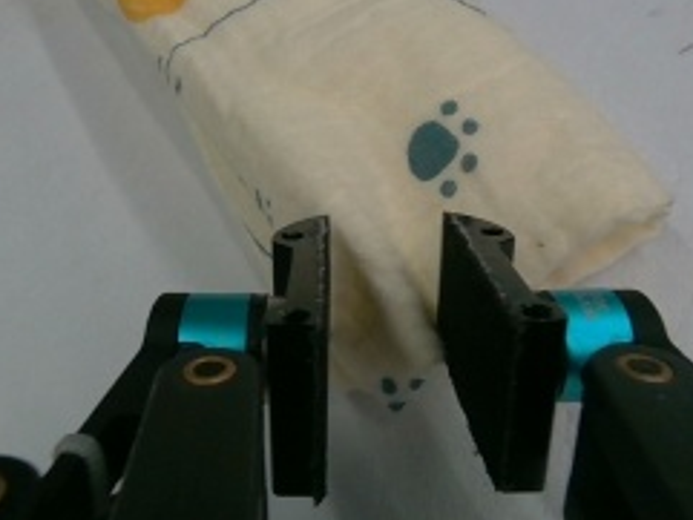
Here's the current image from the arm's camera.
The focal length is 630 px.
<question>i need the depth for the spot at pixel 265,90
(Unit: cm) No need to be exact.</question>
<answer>15</answer>
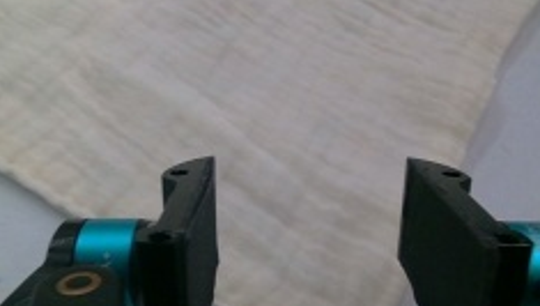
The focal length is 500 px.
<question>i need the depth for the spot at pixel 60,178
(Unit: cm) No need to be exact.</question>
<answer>15</answer>
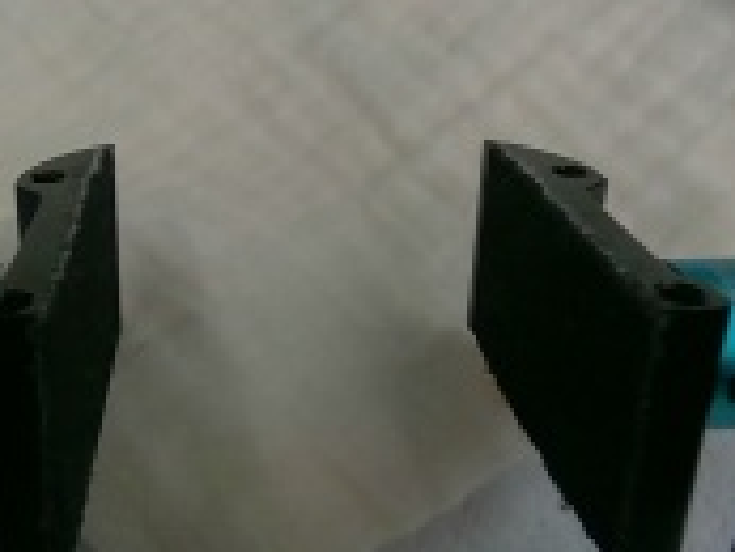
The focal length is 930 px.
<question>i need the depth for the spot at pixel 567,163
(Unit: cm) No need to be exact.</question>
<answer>10</answer>
